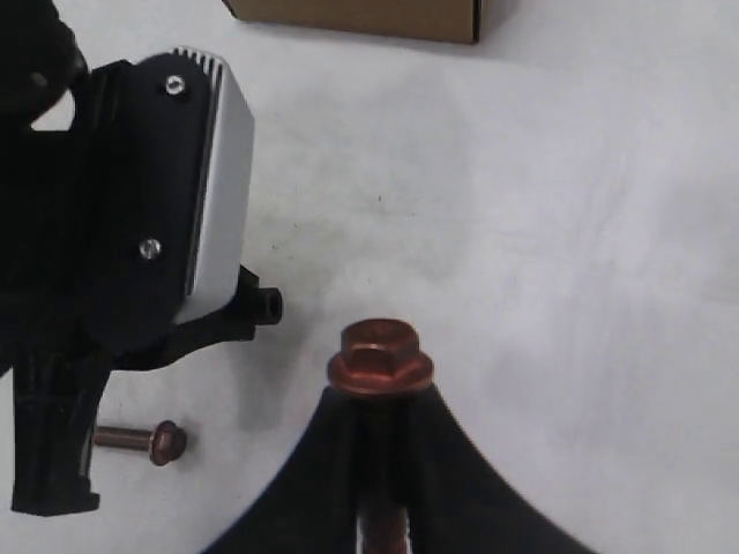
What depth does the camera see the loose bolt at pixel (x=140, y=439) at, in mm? Approximately 269 mm
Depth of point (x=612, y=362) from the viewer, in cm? Approximately 25.2 cm
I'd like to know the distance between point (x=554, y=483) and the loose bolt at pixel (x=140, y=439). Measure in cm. Approximately 18.9 cm
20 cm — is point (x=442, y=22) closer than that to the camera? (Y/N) N
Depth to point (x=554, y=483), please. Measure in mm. Approximately 243 mm
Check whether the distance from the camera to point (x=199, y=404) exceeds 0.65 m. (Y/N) N
